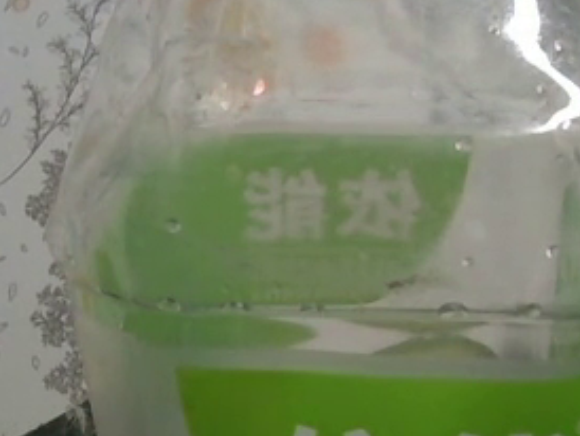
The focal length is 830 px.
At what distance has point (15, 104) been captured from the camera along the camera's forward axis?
1.276 ft

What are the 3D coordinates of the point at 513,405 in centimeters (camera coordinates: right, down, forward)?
(1.9, 1.6, 6.8)

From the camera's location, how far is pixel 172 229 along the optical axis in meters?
0.070

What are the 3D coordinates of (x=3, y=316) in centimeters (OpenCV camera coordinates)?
(-12.1, 4.2, 35.8)

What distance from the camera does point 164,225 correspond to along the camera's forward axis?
0.230 feet

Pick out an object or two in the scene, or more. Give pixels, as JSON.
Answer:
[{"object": "soda water bottle", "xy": [354, 274]}]

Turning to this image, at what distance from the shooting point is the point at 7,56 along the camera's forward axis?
397mm

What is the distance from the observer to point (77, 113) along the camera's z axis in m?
0.383

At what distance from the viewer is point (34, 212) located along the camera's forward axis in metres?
0.372

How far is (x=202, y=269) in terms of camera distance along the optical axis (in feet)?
0.224

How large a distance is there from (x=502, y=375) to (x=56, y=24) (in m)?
0.371

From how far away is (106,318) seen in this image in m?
0.074
